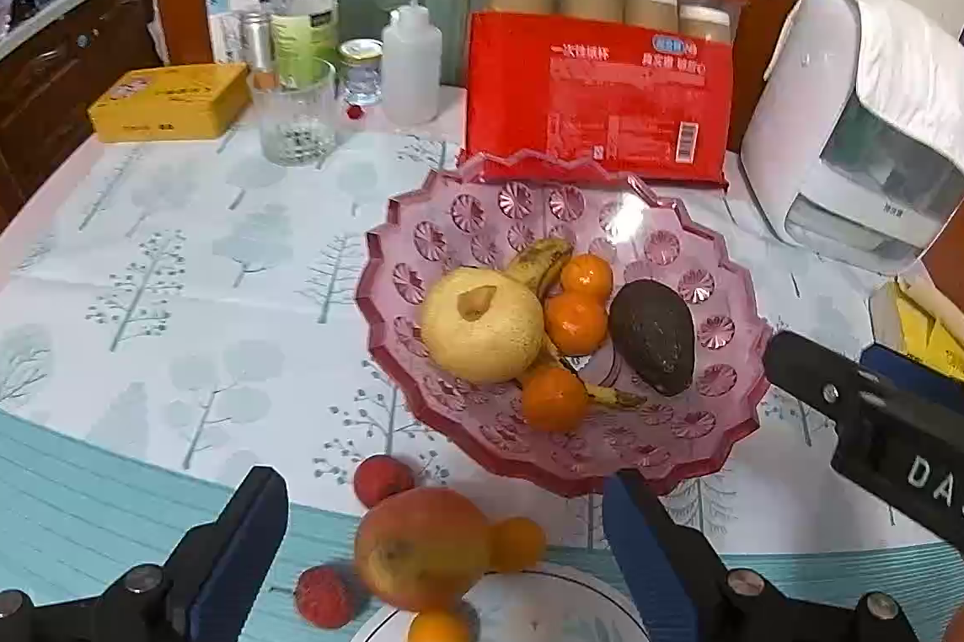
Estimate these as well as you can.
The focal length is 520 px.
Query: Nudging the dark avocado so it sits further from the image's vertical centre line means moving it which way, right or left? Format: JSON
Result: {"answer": "right"}
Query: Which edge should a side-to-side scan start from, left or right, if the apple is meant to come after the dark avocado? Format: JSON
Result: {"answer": "right"}
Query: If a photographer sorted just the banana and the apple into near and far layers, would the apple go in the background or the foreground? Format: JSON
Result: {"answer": "the foreground"}
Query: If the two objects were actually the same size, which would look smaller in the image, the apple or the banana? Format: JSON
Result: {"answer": "the banana"}
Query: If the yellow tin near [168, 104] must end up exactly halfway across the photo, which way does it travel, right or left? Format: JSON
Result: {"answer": "right"}
